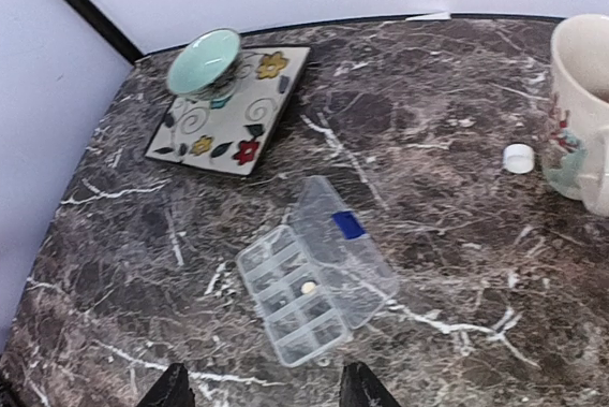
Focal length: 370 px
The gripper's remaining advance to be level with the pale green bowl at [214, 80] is 39.0cm.
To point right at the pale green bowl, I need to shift 6.4cm left and 2.6cm up.
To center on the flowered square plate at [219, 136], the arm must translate left.
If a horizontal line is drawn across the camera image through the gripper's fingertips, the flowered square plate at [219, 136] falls above it.
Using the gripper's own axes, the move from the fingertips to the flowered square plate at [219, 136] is 6.2cm left, 5.0cm down and 39.6cm forward.
